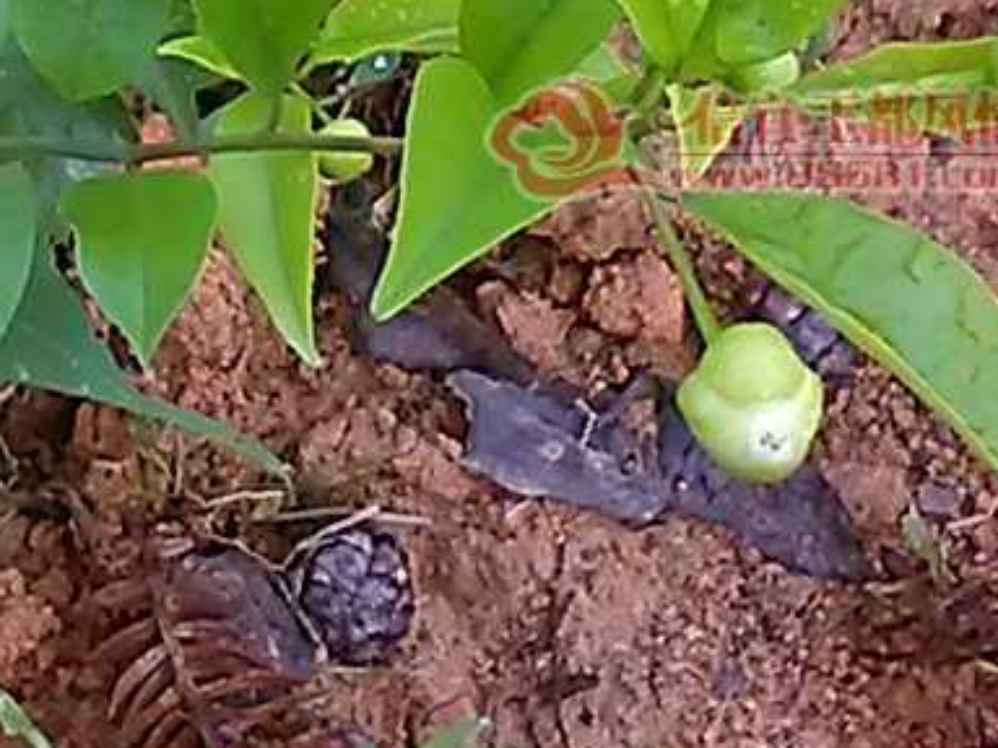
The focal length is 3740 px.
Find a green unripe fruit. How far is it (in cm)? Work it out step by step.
Pixel: (752, 403)
Opposite edges: (734, 323), (770, 481)
Size in pixels = √((770 - 734)² + (481 - 323)²) = 162 px
True size ≈ 2.3 cm
Depth = focal length · true size / size in pixels = 3740 · 2.3 / 162 = 53.1 cm
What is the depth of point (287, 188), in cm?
68.3
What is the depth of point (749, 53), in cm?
57.3
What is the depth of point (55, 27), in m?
0.71
